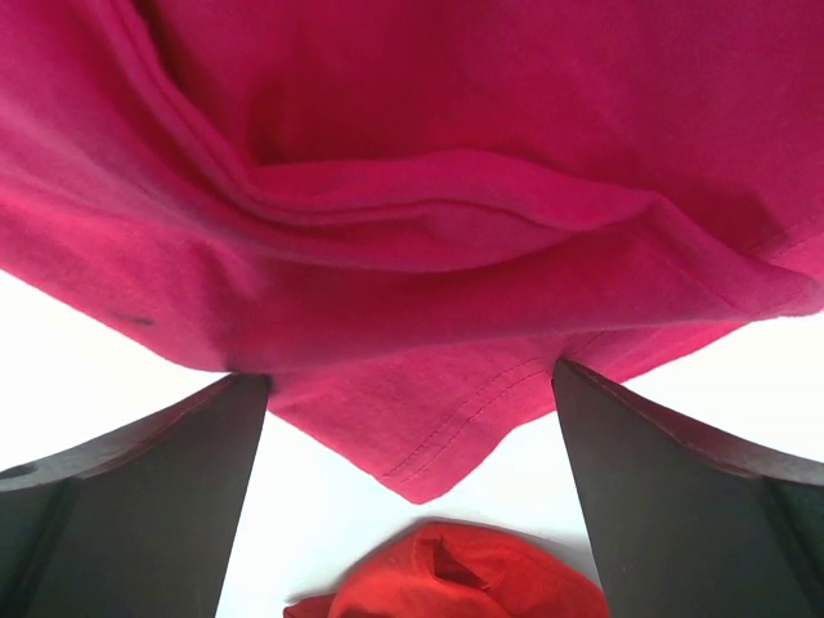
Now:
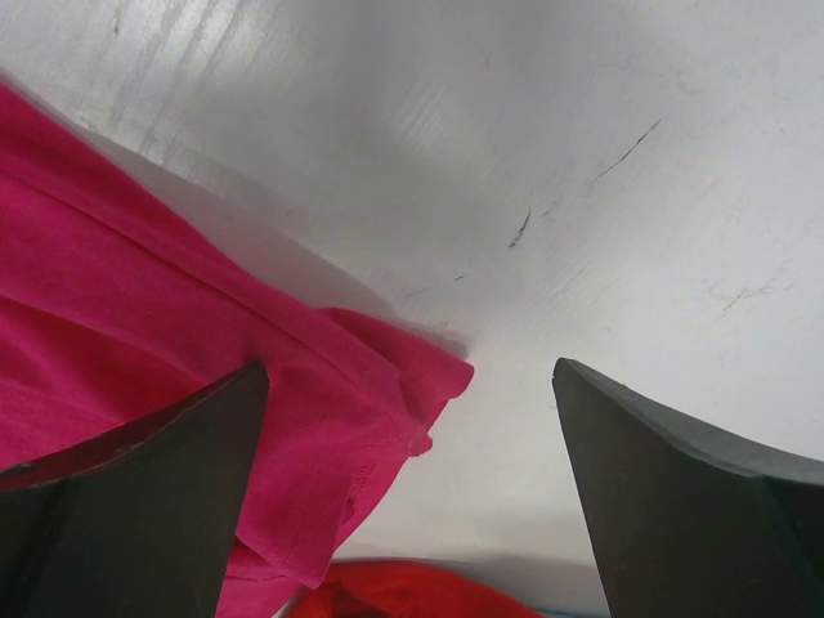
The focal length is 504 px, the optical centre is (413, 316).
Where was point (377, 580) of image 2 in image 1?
[477, 545]
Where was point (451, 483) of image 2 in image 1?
hidden
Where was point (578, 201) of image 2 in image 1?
out of view
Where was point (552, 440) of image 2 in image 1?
hidden
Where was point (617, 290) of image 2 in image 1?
out of view
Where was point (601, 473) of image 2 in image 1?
on the gripper
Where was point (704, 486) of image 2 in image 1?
on the gripper
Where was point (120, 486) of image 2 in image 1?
on the gripper
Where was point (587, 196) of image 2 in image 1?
out of view
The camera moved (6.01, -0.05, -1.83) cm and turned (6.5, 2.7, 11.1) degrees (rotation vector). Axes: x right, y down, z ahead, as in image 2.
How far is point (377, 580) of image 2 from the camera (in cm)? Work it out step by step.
Match in image 1: (477, 545)
Lens distortion: small
Without the rotation = (477, 545) rotated by (-6.5, -2.7, -11.1) degrees = (507, 600)
Shift in x = 507 − 377 = 130 px
Pixels from centre = 507 − 413 = 94 px
Depth = (focal length × move right − pixels from centre × move ahead) / shift = (504 × 6.01 − 94 × (-1.83)) / 130 = (3029.04 − (-172.02)) / 130 = 3201.06 / 130 = 24.6 cm
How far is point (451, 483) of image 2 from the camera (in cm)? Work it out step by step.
Match in image 1: hidden, so can't triangulate
Estimated depth ≈ 22.7 cm
